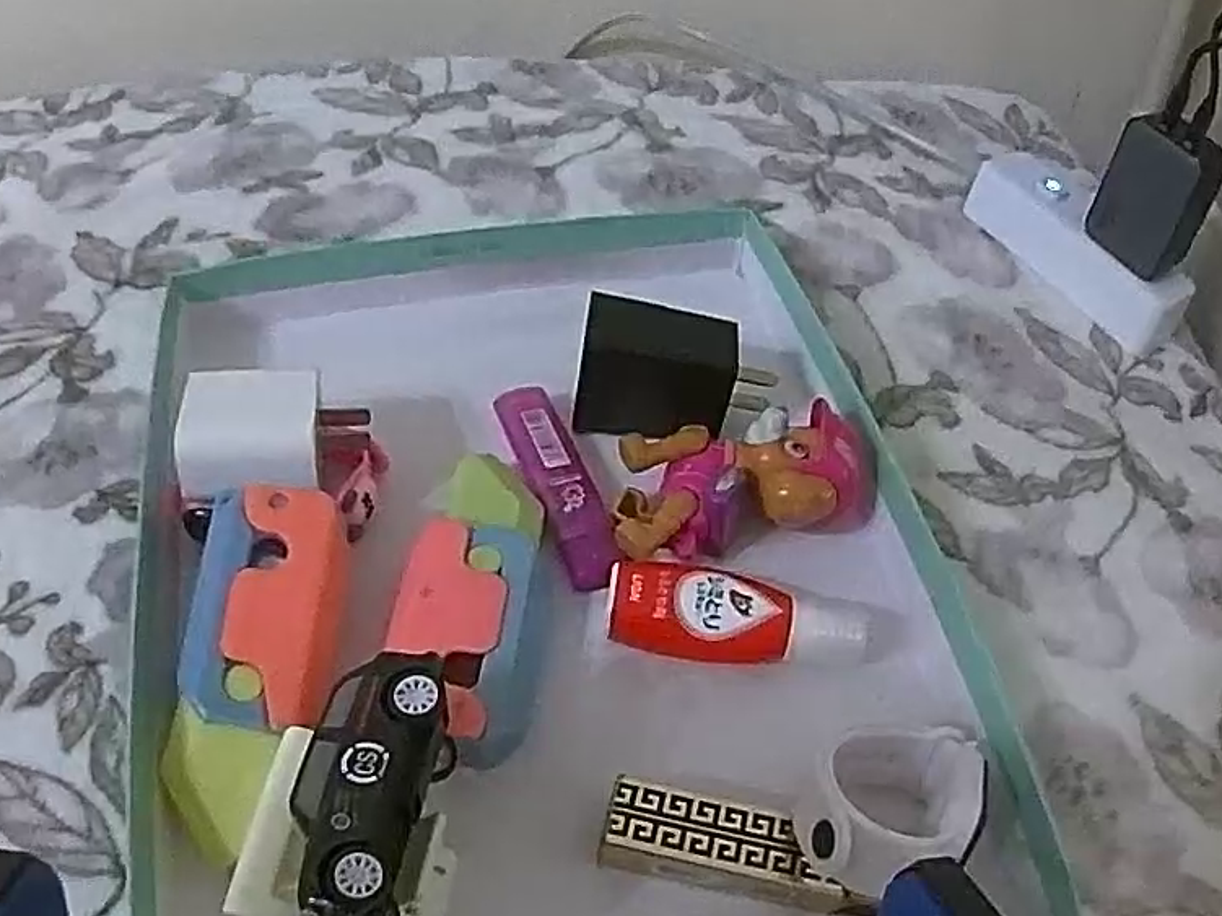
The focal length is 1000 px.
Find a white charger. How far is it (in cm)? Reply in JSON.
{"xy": [248, 427], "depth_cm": 28.6}
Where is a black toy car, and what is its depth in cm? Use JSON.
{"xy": [370, 791], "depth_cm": 20.8}
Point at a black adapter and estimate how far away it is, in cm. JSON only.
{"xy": [1152, 197], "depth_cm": 32.6}
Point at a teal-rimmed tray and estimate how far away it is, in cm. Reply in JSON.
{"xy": [980, 684], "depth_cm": 25.3}
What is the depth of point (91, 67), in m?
0.54
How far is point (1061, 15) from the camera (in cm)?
46.9
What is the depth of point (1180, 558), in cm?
30.2
